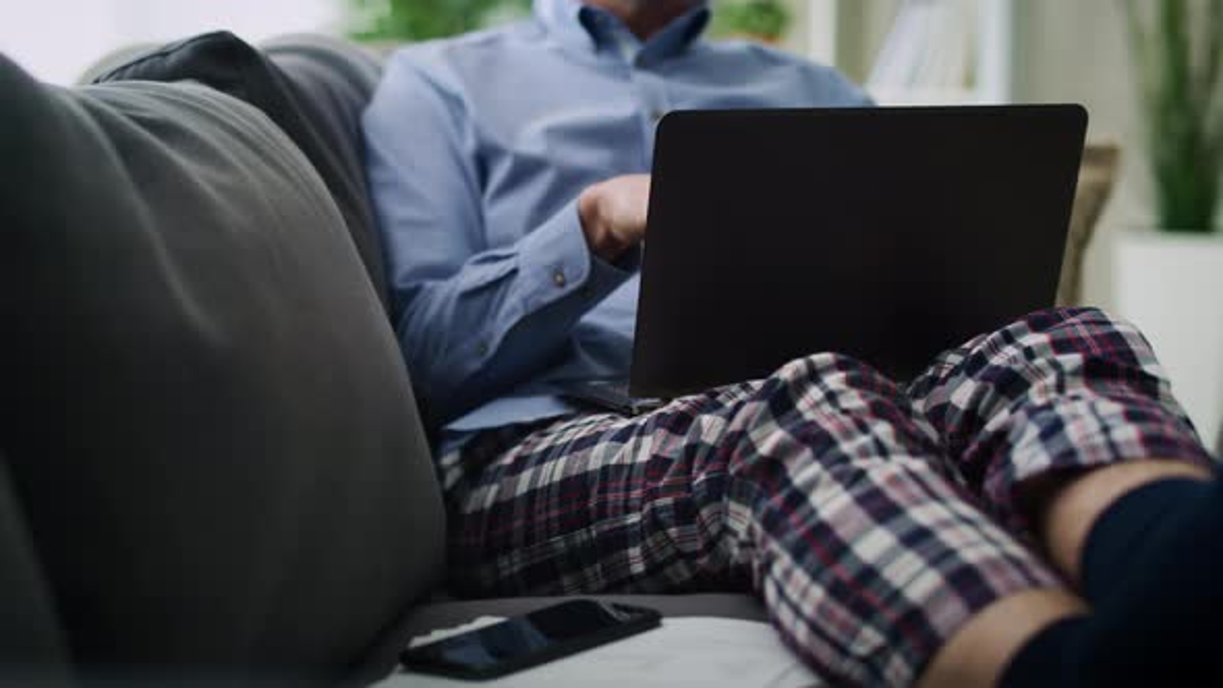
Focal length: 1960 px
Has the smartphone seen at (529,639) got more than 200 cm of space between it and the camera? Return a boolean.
false
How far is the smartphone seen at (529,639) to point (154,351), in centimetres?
27.7
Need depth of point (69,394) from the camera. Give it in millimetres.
957
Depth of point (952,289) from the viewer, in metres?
1.287
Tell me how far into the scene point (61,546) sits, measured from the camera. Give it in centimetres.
94.3
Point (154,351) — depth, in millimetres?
991
